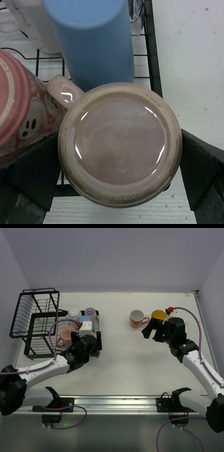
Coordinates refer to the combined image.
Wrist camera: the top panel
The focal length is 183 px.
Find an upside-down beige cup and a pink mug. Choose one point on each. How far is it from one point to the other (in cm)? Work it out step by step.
Upside-down beige cup: pixel (120, 144), depth ≈ 11.2 cm
Pink mug: pixel (5, 98), depth ≈ 11.8 cm
Difference in the image plane ≈ 8.1 cm
Depth difference = 11.8 - 11.2 = 0.6 cm
Total distance = √(difference in the image plane² + depth difference²) = √(8.1² + 0.6²) = 8.1 cm
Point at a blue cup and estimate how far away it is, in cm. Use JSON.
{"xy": [96, 42], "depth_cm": 13.5}
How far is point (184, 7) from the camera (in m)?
0.31
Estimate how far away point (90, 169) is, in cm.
10.8
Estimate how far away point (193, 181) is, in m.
0.11
